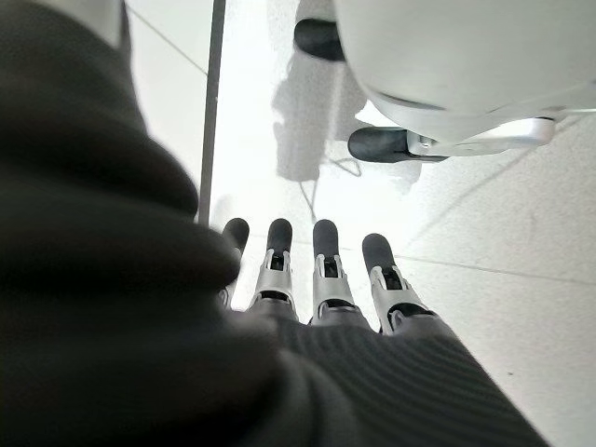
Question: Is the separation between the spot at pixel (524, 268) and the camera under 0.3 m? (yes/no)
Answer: No

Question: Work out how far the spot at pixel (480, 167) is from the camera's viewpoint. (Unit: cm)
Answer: Approximately 50.6 cm

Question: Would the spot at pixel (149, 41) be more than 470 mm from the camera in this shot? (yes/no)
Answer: No

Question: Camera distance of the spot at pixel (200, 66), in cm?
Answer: Approximately 47.6 cm

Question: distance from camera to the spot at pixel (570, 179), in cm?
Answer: Approximately 49.0 cm

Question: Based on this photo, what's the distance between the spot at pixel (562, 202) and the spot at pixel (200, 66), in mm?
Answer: Approximately 689 mm

